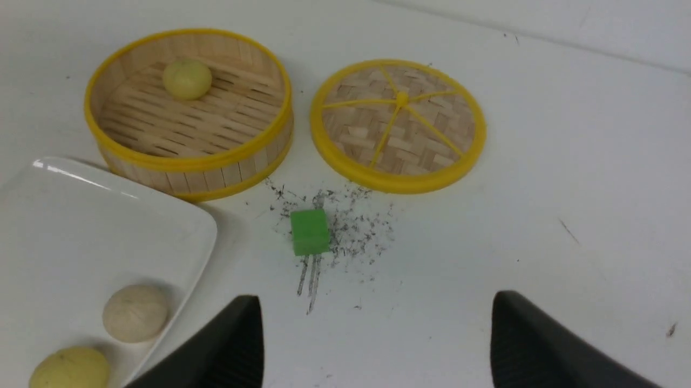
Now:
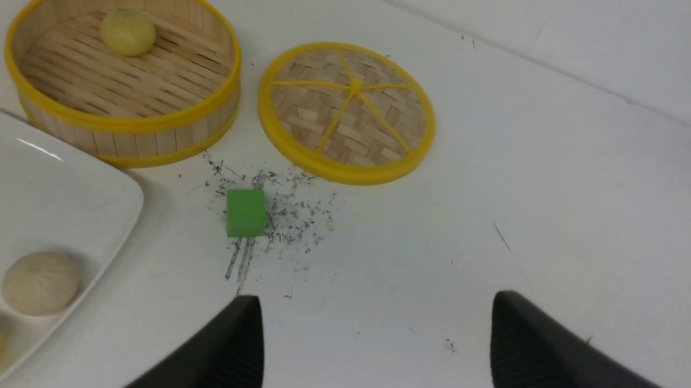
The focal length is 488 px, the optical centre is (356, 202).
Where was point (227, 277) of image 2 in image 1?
[298, 293]
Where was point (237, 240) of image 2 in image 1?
[305, 258]
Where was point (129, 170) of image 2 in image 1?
[201, 203]
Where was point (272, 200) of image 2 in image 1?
[333, 217]
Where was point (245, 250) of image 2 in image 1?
[313, 267]
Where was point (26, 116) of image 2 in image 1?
[107, 165]
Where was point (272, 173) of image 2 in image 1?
[330, 192]
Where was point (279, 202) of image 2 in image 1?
[340, 218]
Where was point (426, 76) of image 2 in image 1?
[471, 79]
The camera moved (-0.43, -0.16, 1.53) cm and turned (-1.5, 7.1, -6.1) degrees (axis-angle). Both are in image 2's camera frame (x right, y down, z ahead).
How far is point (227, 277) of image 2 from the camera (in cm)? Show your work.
In image 1: (298, 293)
Lens distortion: small
Corrected for the turn = (298, 293) rotated by (1.5, -7.1, 6.1) degrees = (227, 272)
Shift in y = 272 - 277 = -5 px, too small to triangulate
Depth by eye ~ 45.2 cm
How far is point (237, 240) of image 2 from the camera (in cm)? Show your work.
In image 1: (305, 258)
Lens distortion: small
Corrected for the turn = (305, 258) rotated by (1.5, -7.1, 6.1) degrees = (238, 237)
Shift in y = 237 - 240 = -3 px, too small to triangulate
Depth by eye ~ 47.6 cm
